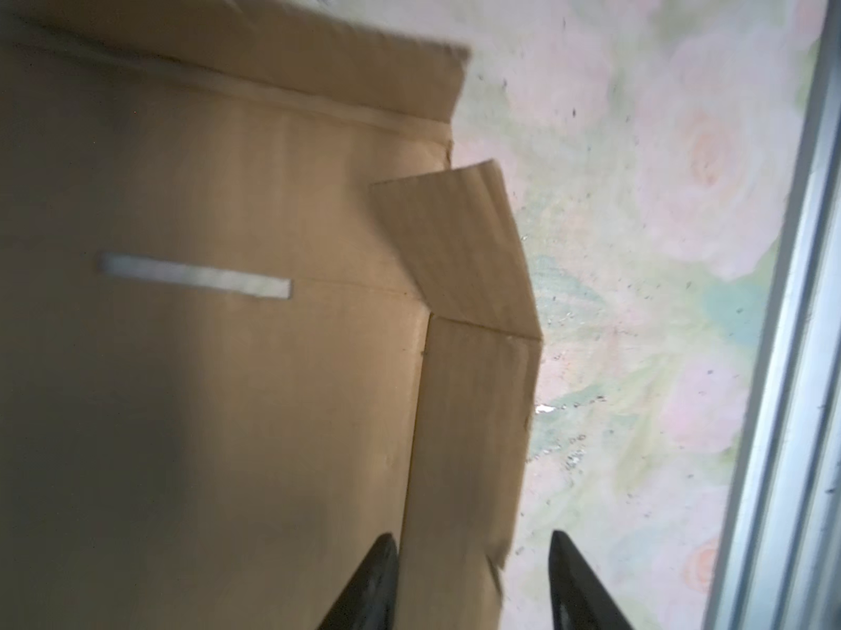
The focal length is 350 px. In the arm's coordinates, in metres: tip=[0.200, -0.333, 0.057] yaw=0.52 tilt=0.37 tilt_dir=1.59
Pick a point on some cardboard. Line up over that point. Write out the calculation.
Cardboard: pixel (212, 436)
Spot straight below the gripper: (442, 460)
Offset right in the picture ≈ -0.082 m
Offset up in the picture ≈ 0.016 m
Picture right, in the arm's axes = (cos(yaw), sin(yaw)) = (cos(0.52), sin(0.52)) = (0.868, 0.497)
Picture up, in the arm's axes = (-sin(yaw), cos(yaw)) = (-0.497, 0.868)
Move = offset right · picture right + offset up · picture up = -0.082 · (0.868, 0.497) + 0.016 · (-0.497, 0.868) = (-0.079, -0.027) m
Goal = tip + move = (0.200, -0.333) + (-0.079, -0.027) = (0.121, -0.360) m
Distance to move = √((-0.079)² + (-0.027)²) = 0.083 m
Lined up before the move (within 0.02 m)? 0.083 ≥ 0.02, so no
